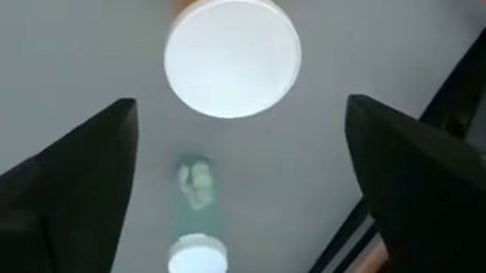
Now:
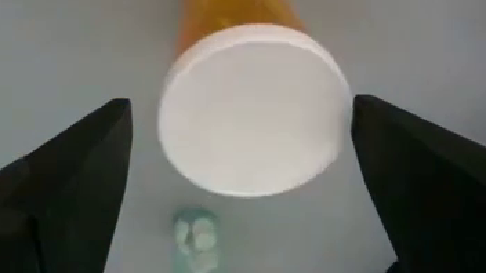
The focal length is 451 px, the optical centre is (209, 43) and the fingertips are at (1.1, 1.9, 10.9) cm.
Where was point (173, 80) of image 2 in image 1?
[173, 31]
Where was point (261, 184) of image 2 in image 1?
[240, 109]
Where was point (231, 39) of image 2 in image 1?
[214, 0]
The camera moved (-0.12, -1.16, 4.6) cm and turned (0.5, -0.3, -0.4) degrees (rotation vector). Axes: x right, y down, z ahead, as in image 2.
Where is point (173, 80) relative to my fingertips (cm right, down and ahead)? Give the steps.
Match in image 1: (173, 31)
Lens distortion: small
Without the rotation = (173, 31) rotated by (-0.5, 0.3, 0.4) degrees = (175, 35)
Shift in y = 35 − 80 = -45 px
Pixels from centre = 35 − 43 = -8 px
Depth = (focal length × move down − pixels from centre × move ahead) / shift = (451 × (-1.16) − (-8) × 4.6) / (-45) = (-523.16 − (-36.8)) / (-45) = -486.36 / (-45) = 10.8 cm
Right of the camera = (x − centre x) × depth / focal length = (173 − 209) × 10.8 / 451 = -0.9 cm
Down from the camera = (y − centre y) × depth / focal length = (80 − 43) × 10.8 / 451 = 0.9 cm
From the fingertips = (right, down, depth) − fingertips = (-0.9, 0.9, 10.8) − (1.1, 1.9, 10.9) = (-2.0, -1.0, -0.1) cm
Would the fingertips close on that exact spot? yes
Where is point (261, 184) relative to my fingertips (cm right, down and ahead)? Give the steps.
Match in image 1: (240, 109)
Lens distortion: small
Without the rotation = (240, 109) rotated by (-0.5, 0.3, 0.4) degrees = (242, 113)
Shift in y = 113 − 184 = -71 px
Pixels from centre = 113 − 43 = 70 px
Depth = (focal length × move down − pixels from centre × move ahead) / shift = (451 × (-1.16) − 70 × 4.6) / (-71) = (-523.16 − 322) / (-71) = -845.16 / (-71) = 11.9 cm
Right of the camera = (x − centre x) × depth / focal length = (261 − 209) × 11.9 / 451 = 1.4 cm
Down from the camera = (y − centre y) × depth / focal length = (184 − 43) × 11.9 / 451 = 3.7 cm
From the fingertips = (right, down, depth) − fingertips = (1.4, 3.7, 11.9) − (1.1, 1.9, 10.9) = (0.3, 1.8, 1.0) cm
Would the fingertips close on that exact spot? no
